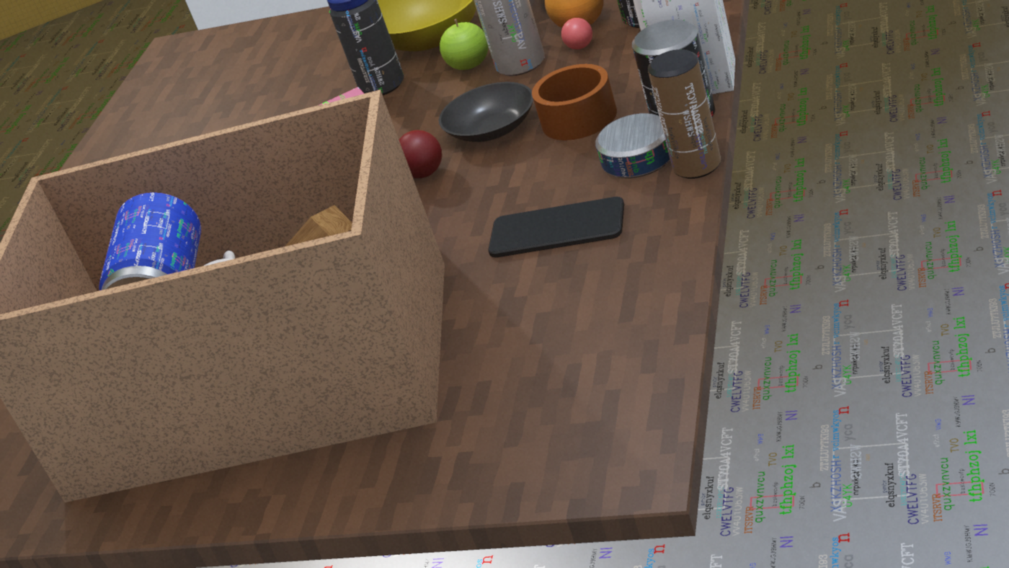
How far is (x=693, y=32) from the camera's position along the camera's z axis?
5.491 feet

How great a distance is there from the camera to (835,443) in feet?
7.91

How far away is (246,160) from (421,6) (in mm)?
667

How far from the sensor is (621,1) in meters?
1.94

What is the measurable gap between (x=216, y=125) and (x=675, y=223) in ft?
2.50

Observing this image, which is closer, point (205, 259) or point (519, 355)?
point (519, 355)

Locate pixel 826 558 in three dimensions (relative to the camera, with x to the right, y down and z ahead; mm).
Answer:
(471, 401, 2230)

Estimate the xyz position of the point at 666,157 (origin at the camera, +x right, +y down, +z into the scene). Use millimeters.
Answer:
(177, -139, 1670)

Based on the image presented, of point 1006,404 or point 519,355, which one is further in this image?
point 1006,404

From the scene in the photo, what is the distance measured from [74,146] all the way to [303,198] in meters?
2.69

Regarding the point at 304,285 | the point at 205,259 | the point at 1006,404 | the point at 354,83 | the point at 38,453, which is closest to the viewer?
the point at 304,285

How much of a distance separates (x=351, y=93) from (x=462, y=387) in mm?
369

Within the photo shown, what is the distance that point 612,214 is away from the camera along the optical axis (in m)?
1.61

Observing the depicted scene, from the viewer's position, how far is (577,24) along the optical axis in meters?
1.93

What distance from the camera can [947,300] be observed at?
2.61 m

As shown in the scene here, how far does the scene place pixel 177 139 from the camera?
6.789 feet

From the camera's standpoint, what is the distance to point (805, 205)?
295.1 centimetres

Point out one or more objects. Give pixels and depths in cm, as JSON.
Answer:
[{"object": "can", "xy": [685, 113], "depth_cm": 158.9}]
